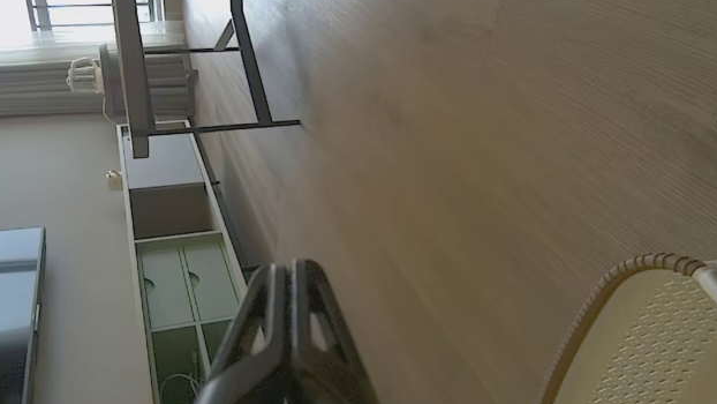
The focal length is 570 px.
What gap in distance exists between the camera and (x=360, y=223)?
1247mm

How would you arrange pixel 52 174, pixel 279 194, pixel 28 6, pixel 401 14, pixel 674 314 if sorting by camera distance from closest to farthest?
pixel 674 314, pixel 401 14, pixel 279 194, pixel 52 174, pixel 28 6

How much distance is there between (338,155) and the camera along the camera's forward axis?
131.7cm

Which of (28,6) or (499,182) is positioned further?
(28,6)

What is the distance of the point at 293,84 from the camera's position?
62.16 inches

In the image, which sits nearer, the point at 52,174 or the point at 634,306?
the point at 634,306

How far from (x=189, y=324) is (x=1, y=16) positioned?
2.84 meters

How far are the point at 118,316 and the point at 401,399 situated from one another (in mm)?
1395

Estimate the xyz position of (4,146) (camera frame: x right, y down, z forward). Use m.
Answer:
(-2.040, -0.320, 3.044)

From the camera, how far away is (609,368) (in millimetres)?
460

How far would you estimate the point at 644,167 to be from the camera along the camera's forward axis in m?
0.57

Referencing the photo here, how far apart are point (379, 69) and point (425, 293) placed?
414mm

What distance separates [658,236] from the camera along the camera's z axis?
570mm

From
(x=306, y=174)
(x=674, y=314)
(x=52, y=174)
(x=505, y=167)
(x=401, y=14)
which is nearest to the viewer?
(x=674, y=314)

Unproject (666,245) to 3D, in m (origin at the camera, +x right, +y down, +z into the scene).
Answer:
(0.280, 0.039, 0.561)

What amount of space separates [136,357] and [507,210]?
164.8 cm

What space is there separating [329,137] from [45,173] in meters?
2.20

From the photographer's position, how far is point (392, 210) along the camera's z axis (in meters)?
1.09

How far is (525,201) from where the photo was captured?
73.9cm

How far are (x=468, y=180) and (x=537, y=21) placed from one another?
24.9 cm

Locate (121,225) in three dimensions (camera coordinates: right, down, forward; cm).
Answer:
(-111.4, 11.4, 257.5)

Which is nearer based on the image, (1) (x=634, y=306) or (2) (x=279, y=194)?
(1) (x=634, y=306)

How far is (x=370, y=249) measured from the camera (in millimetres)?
1215
